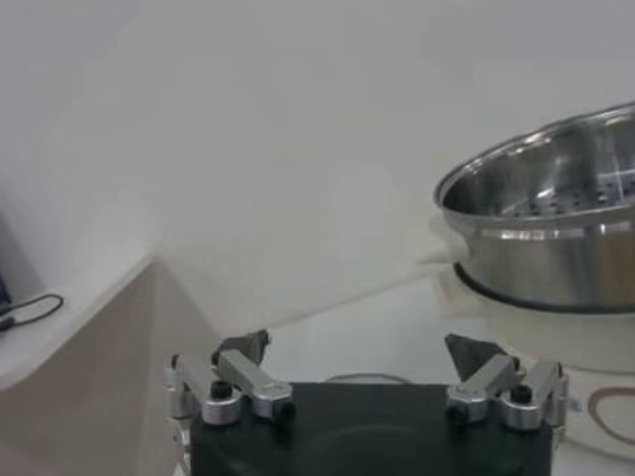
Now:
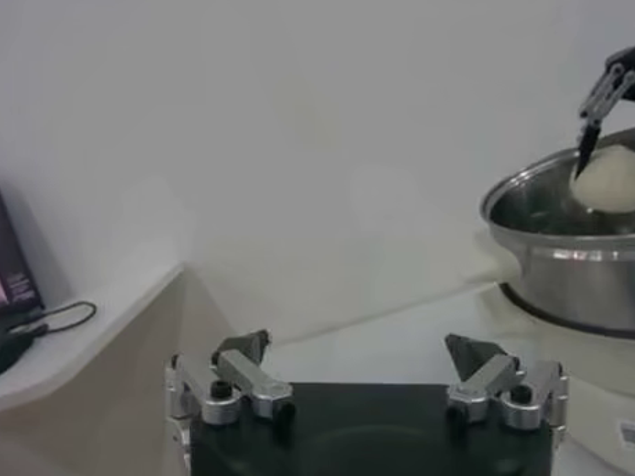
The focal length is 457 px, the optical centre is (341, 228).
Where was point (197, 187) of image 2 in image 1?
[164, 178]
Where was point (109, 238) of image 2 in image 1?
[77, 230]
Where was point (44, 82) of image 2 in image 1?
[4, 72]
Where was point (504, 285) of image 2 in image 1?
[457, 267]
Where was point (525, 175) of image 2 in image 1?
[478, 161]
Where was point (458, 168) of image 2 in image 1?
[422, 155]
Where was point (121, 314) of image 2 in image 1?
[88, 305]
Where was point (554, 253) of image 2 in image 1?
[501, 234]
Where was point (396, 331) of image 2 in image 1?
[364, 316]
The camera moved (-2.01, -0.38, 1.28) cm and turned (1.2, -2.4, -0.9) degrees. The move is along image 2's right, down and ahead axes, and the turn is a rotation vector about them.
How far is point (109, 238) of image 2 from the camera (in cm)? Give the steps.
Same point in image 1: (77, 230)
Lens distortion: small
Without the rotation = (77, 230) rotated by (-1.2, 2.4, 0.9) degrees = (102, 236)
Shift in x = 102 - 109 = -7 px, too small to triangulate
Depth by eye ≈ 77.9 cm
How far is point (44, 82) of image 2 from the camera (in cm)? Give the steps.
Same point in image 1: (4, 72)
Lens distortion: small
Without the rotation = (4, 72) rotated by (-1.2, 2.4, 0.9) degrees = (37, 82)
Shift in x = 37 - 44 = -7 px, too small to triangulate
Depth by eye ≈ 71.7 cm
